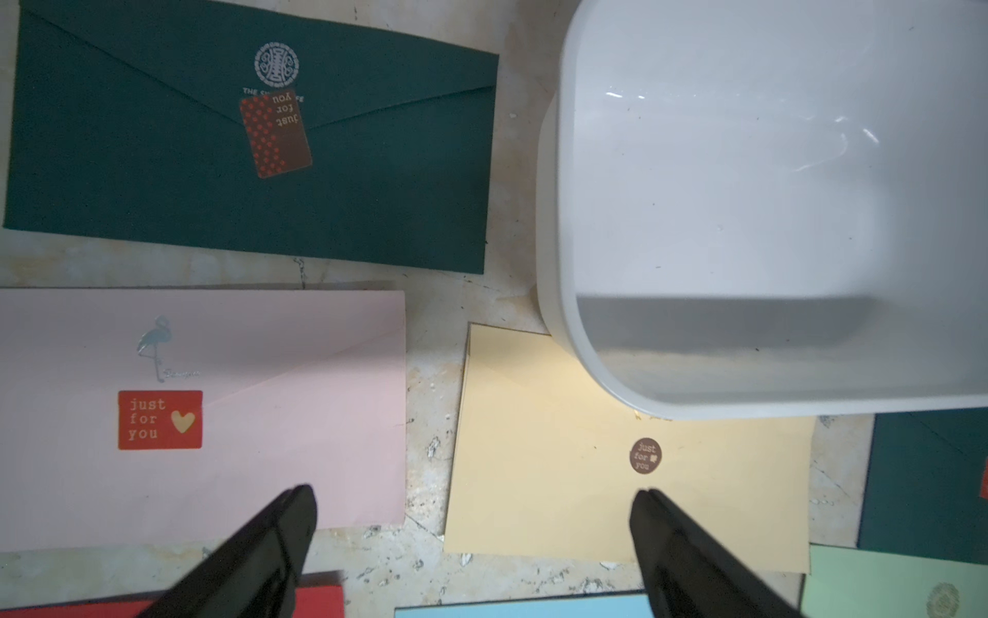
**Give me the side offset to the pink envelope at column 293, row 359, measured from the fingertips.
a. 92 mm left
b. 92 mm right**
a

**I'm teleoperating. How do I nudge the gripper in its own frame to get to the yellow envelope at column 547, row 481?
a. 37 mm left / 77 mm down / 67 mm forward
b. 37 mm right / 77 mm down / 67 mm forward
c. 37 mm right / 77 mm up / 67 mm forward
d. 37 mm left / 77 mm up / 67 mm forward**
b

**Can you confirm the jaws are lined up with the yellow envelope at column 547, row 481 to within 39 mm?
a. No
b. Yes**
a

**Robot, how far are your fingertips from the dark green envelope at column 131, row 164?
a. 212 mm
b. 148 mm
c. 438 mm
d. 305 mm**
a

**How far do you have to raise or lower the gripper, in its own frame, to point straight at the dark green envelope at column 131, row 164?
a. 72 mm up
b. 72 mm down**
a

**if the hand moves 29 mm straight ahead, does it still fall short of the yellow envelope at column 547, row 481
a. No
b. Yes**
b

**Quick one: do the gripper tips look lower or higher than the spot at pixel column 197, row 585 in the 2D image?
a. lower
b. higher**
b

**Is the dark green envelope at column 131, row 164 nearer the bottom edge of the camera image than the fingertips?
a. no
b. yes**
a

